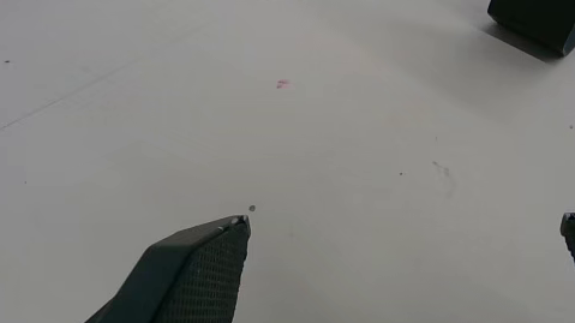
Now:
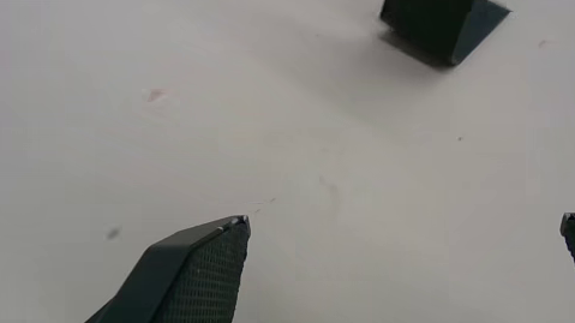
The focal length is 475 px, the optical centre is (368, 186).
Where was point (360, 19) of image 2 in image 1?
[468, 14]
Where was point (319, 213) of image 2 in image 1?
[437, 195]
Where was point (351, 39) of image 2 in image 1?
[458, 31]
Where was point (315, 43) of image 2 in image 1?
[423, 37]
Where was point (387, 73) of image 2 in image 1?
[494, 65]
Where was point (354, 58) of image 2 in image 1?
[462, 50]
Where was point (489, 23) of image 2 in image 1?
out of view
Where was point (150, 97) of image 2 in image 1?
[277, 88]
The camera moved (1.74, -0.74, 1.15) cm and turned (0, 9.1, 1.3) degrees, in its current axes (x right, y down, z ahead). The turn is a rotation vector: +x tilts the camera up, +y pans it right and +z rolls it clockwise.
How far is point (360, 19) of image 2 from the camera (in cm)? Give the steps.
Match in image 1: (468, 14)
Lens distortion: small
Corrected for the turn = (468, 14) rotated by (0, -9.1, -1.3) degrees = (387, 16)
Parallax in x = 387 - 360 = 27 px
Pixels from centre = 387 - 368 = 19 px
Depth = (focal length · move right - pixels from centre · move ahead) / parallax = (475 · 1.74 - 19 · 1.15) / 27 = (826.5 - 21.85) / 27 = 804.65 / 27 = 29.8 cm
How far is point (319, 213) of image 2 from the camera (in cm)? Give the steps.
Match in image 1: (437, 195)
Lens distortion: small
Corrected for the turn = (437, 195) rotated by (0, -9.1, -1.3) degrees = (361, 194)
Parallax in x = 361 - 319 = 42 px
Pixels from centre = 361 - 368 = -7 px
Depth = (focal length · move right - pixels from centre · move ahead) / parallax = (475 · 1.74 - (-7) · 1.15) / 42 = (826.5 - (-8.05)) / 42 = 834.55 / 42 = 19.9 cm
